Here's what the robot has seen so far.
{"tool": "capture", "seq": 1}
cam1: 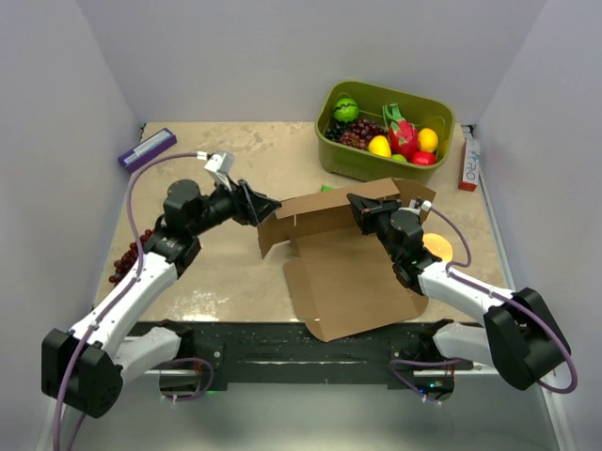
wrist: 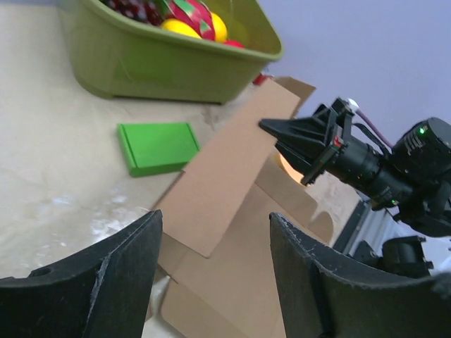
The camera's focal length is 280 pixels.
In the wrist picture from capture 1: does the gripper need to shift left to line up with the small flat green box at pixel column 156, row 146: Yes
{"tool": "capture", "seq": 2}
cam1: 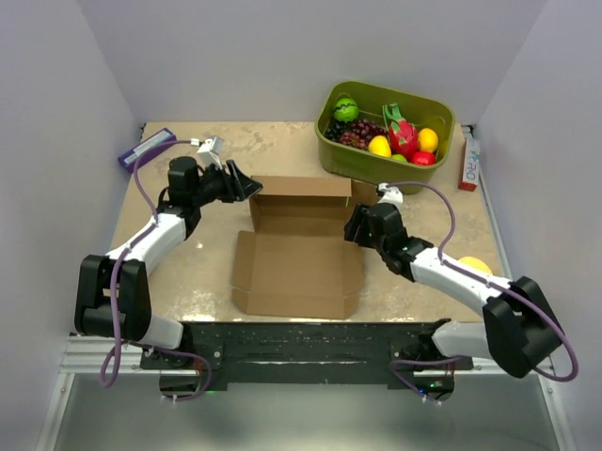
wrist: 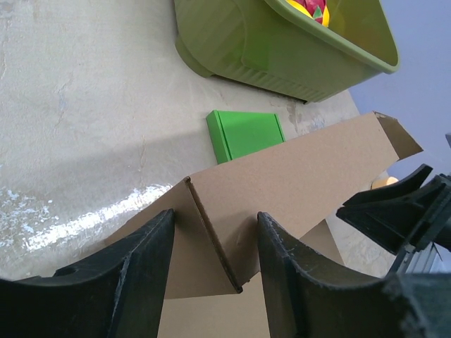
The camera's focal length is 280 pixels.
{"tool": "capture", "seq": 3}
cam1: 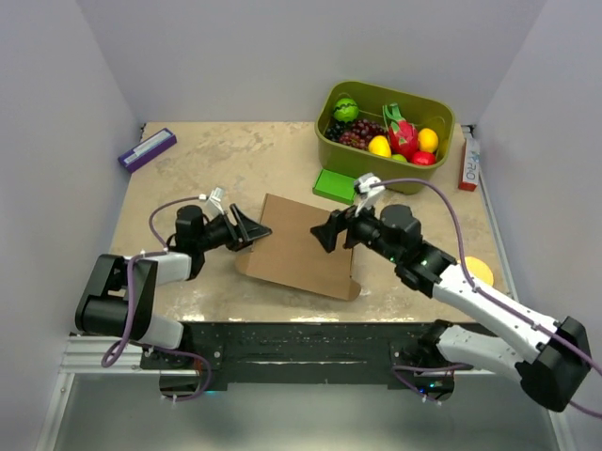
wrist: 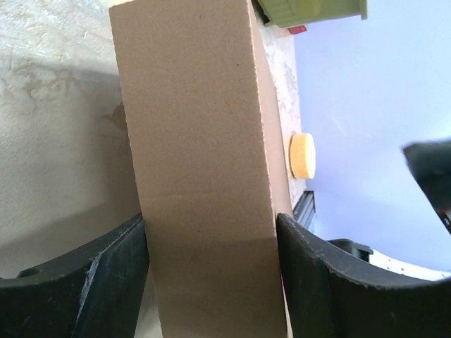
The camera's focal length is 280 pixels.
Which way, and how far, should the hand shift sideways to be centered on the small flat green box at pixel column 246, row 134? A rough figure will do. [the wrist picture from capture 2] 33 mm to the right
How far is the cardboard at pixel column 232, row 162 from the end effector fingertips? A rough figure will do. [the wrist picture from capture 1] 144 mm
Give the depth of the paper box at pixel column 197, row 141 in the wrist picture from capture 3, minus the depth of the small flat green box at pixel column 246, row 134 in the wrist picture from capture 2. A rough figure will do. -277 mm
